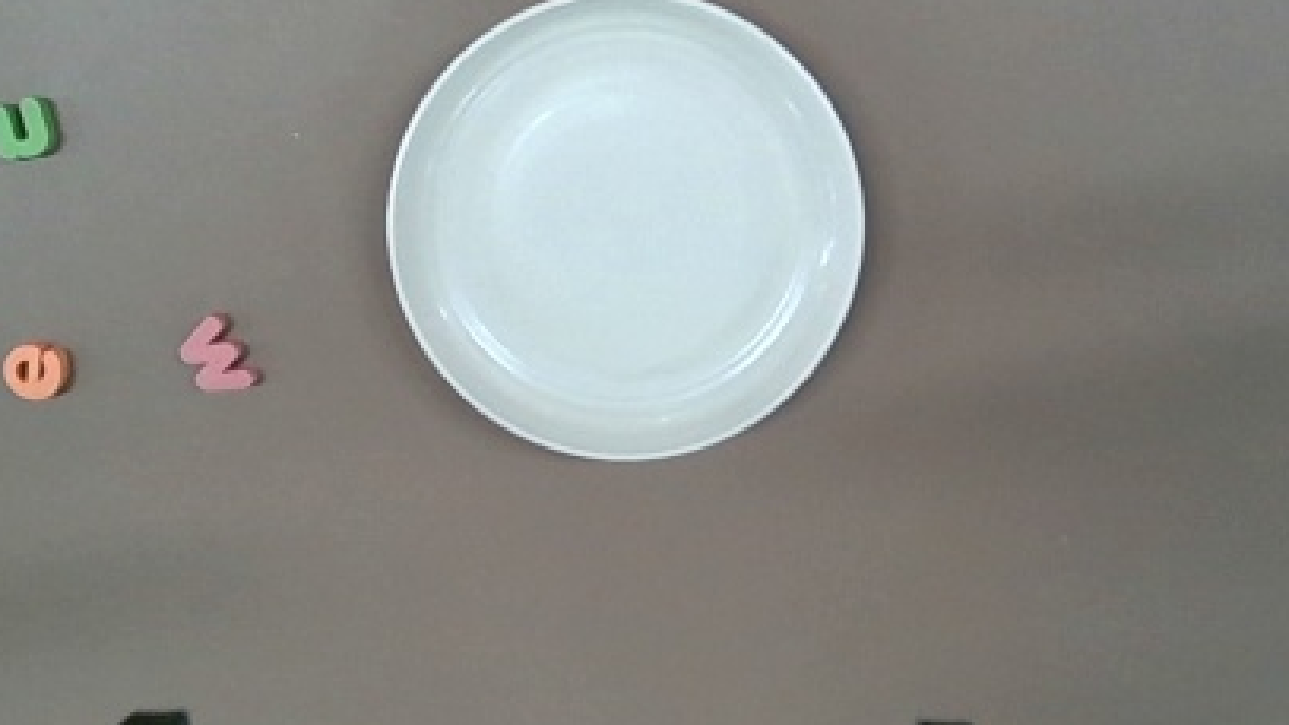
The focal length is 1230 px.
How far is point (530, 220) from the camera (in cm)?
53.0
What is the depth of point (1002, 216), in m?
0.535
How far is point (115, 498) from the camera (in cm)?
56.3
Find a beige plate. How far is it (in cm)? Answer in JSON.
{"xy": [625, 223], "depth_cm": 53.1}
